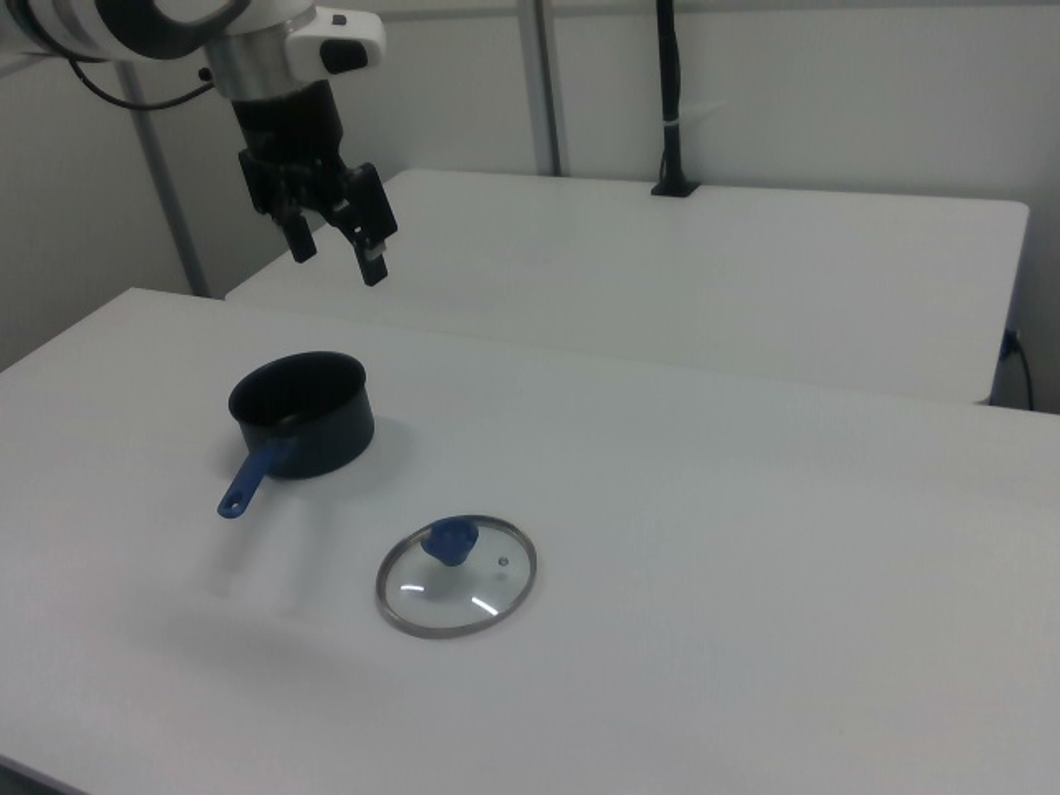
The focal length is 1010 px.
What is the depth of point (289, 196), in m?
0.823
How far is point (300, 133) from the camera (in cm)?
75.4
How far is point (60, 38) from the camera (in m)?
0.651
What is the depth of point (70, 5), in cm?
61.7
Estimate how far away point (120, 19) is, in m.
0.610
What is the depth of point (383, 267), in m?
0.828
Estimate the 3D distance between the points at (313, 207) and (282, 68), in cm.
12.6
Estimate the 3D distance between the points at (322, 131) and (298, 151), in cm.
2.3
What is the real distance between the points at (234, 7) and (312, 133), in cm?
11.7
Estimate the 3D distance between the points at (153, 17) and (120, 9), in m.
0.019
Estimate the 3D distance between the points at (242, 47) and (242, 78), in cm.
2.3
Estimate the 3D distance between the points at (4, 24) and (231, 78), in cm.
14.6
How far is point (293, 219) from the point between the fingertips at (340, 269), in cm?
5.9
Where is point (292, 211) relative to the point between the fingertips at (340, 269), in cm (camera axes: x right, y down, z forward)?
-4.1, -5.0, -0.1
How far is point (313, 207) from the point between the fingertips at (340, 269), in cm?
6.8
